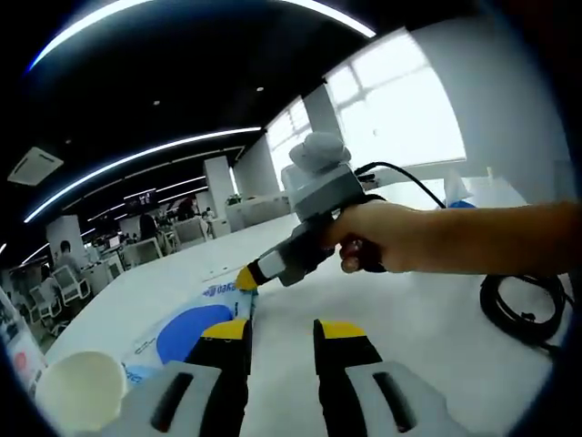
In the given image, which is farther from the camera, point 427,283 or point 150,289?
point 150,289

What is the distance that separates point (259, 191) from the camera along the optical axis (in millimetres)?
5293

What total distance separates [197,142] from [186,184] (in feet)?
4.88

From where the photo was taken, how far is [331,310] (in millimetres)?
196

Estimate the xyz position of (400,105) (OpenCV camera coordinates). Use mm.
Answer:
(1390, -1534, 1725)

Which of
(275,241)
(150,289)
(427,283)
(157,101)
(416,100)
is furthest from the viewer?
(157,101)

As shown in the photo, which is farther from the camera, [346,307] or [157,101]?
[157,101]

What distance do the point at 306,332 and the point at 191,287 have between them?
292mm

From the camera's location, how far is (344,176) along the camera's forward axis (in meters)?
0.17

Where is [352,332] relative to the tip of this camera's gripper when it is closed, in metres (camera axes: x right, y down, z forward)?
(0.036, 0.004, -0.037)

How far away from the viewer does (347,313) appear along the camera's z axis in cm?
18.2

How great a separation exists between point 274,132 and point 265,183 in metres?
1.39

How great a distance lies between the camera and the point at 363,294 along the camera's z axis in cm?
20.6

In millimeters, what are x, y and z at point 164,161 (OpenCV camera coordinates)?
(-3184, -1708, 3950)

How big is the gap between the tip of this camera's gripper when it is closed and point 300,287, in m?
0.15

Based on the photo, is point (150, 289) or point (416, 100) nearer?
point (150, 289)

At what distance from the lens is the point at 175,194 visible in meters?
4.82

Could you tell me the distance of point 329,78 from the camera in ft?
7.96

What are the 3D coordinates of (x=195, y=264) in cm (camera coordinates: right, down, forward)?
(-28.2, 10.9, 53.0)

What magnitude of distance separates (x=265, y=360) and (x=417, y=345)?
0.430 ft

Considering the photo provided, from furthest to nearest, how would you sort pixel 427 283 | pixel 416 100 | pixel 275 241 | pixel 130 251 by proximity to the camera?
pixel 130 251
pixel 416 100
pixel 275 241
pixel 427 283

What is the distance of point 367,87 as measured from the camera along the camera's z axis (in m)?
1.99

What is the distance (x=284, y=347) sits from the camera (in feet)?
0.51

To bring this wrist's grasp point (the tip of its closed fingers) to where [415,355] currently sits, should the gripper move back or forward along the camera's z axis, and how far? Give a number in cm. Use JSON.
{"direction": "back", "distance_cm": 2.6}

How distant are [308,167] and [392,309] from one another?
16.7cm

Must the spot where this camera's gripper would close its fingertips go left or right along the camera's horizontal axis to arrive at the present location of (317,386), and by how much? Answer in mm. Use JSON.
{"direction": "right", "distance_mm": 24}

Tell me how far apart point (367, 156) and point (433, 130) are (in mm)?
1061
